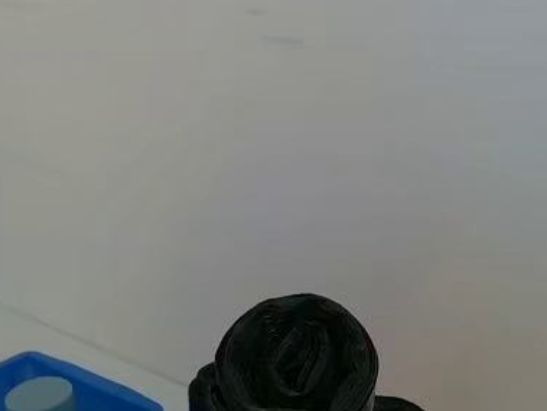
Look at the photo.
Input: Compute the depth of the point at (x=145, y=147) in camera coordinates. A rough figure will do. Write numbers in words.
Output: Fifty-five centimetres
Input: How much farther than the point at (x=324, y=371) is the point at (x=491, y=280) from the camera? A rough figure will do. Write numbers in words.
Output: Twenty-five centimetres
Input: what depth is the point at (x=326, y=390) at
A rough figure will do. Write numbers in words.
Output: Thirteen centimetres
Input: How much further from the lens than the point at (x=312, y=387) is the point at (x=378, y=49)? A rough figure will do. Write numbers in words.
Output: Twenty-seven centimetres
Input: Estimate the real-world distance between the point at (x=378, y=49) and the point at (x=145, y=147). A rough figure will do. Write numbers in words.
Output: Twenty-six centimetres
